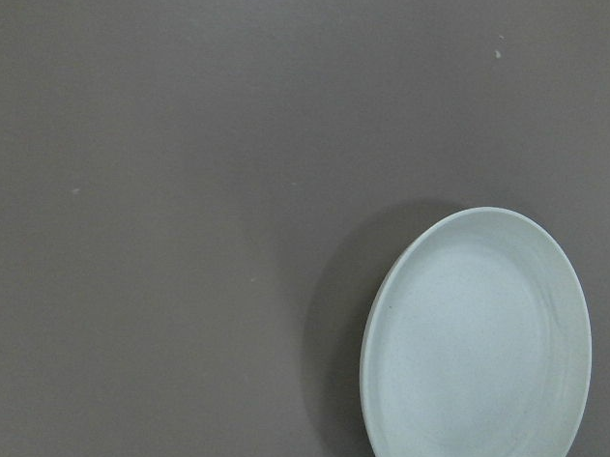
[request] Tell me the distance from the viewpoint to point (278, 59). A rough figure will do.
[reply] Approximately 27 centimeters.
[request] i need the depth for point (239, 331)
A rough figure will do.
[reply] Approximately 25 centimeters.
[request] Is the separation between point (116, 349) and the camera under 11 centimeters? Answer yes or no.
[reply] No.
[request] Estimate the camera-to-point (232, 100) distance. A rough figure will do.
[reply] Approximately 25 centimeters.
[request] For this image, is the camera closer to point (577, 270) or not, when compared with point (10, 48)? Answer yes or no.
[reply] No.
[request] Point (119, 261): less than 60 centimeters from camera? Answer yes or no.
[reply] Yes.
